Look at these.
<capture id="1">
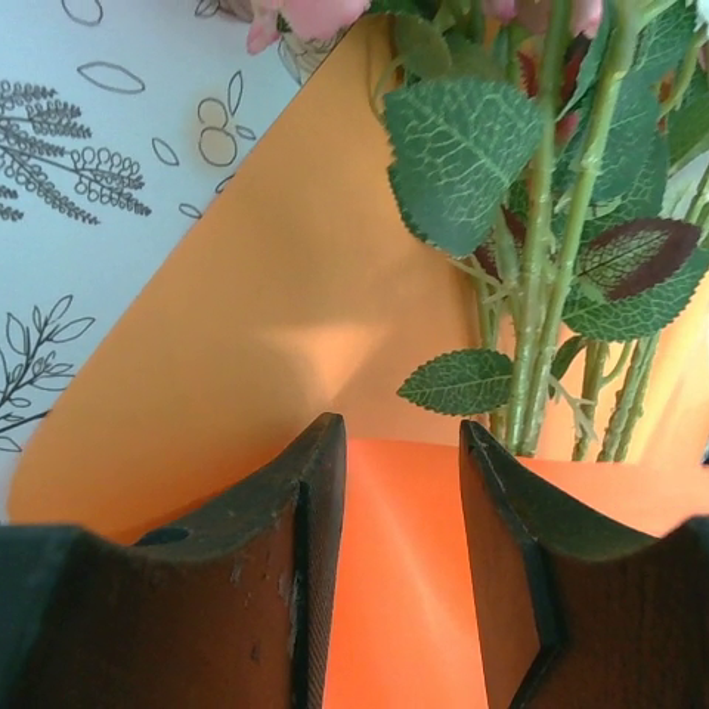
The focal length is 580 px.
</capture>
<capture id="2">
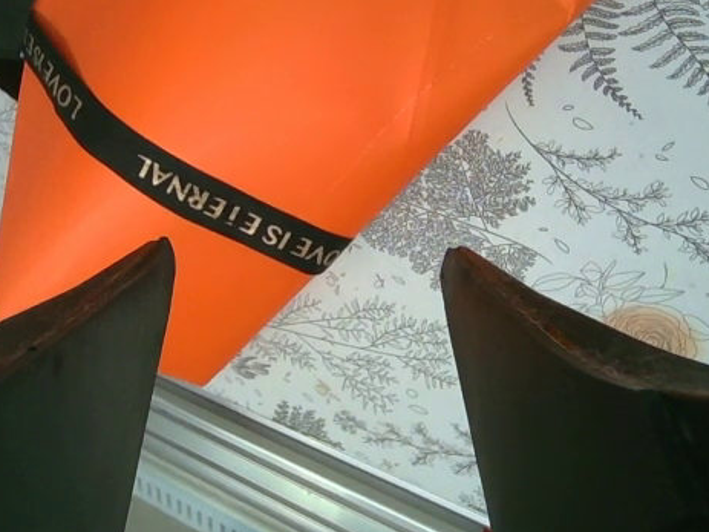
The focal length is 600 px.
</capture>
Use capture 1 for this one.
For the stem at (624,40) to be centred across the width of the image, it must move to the left.
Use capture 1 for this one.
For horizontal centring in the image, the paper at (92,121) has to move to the right.
